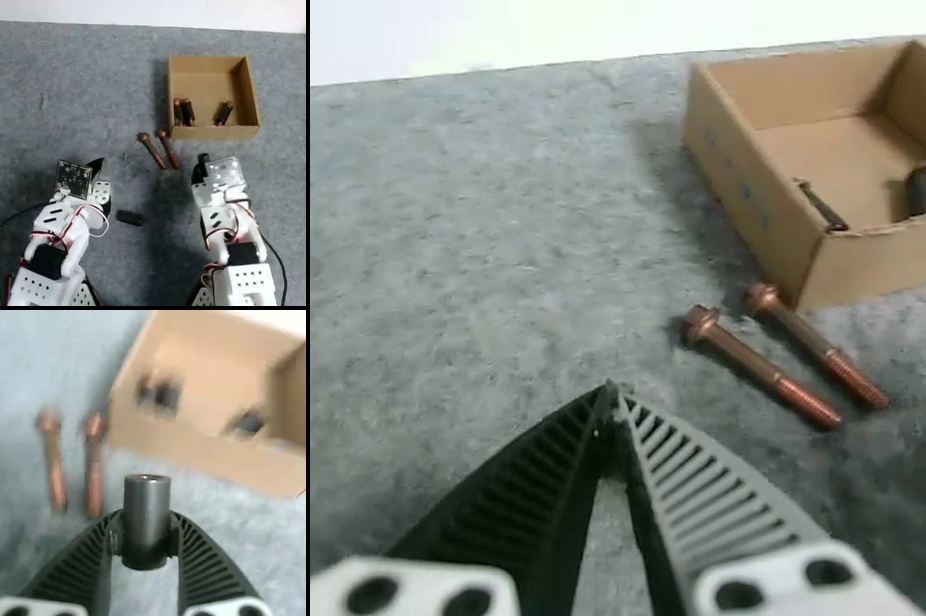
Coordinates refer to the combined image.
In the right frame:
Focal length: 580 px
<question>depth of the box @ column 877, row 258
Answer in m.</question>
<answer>About 0.250 meters.</answer>
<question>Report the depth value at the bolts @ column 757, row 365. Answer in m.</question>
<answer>I'd say 0.237 meters.</answer>
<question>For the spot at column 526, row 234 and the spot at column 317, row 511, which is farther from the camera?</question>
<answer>It's the spot at column 526, row 234.</answer>
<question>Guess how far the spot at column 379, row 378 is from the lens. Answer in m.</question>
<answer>It's 0.242 meters away.</answer>
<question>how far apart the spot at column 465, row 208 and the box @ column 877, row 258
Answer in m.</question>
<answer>Best guess: 0.213 meters.</answer>
